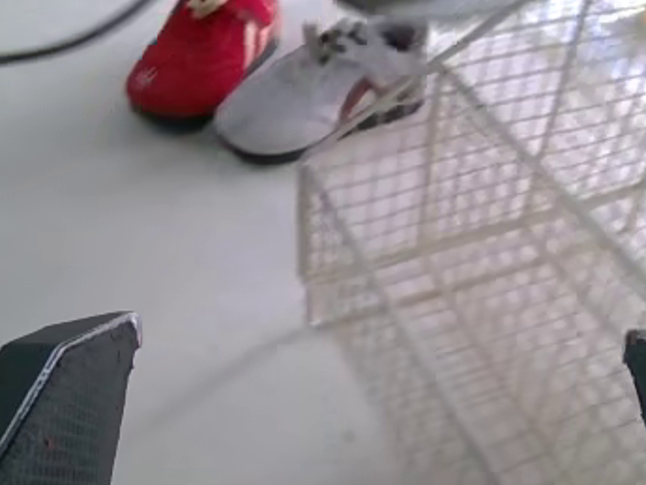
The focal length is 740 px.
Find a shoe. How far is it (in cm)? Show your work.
Position in the image: (293, 103)
Opposite edges: (296, 49), (348, 118)
Size in pixels = √((348 - 296)² + (118 - 49)²) = 86 px
Real size ≈ 5.8 cm
Depth = focal length × real size / size in pixels = 740 × 5.8 / 86 = 49.9 cm
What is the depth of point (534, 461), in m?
0.35
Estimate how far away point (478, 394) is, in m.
0.38
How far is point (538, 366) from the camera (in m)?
0.39
